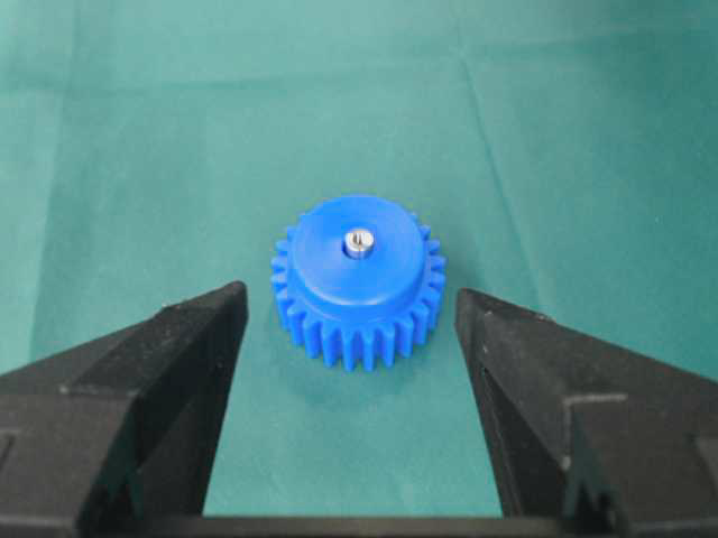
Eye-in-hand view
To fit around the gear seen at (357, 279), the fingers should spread 7.6 centimeters.
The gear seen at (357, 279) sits 30.9 centimeters from the camera.
